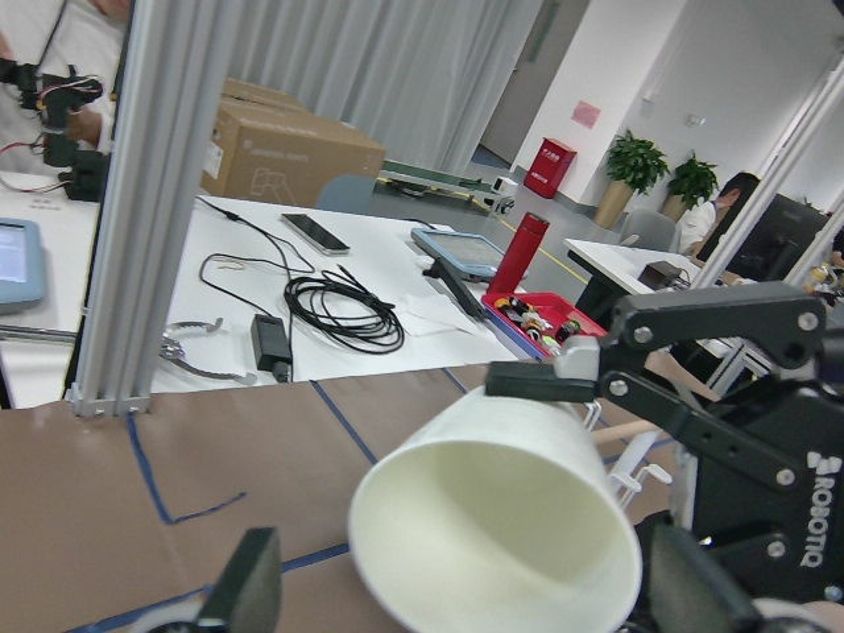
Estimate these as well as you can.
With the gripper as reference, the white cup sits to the right.
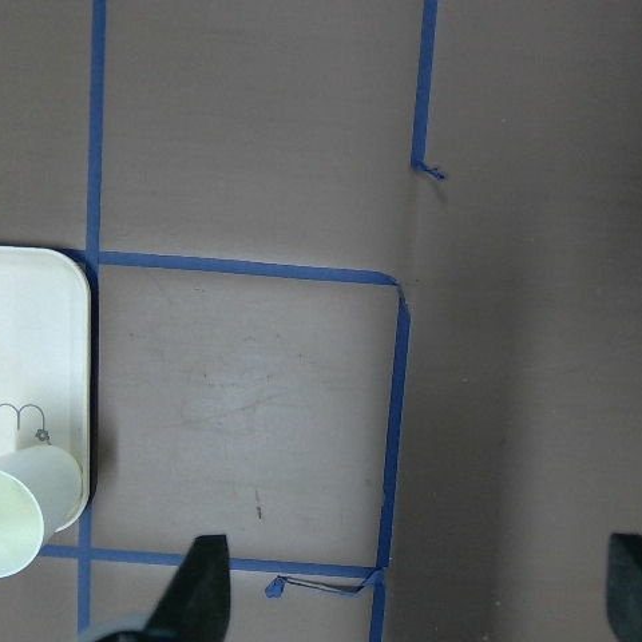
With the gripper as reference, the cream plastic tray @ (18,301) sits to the left.
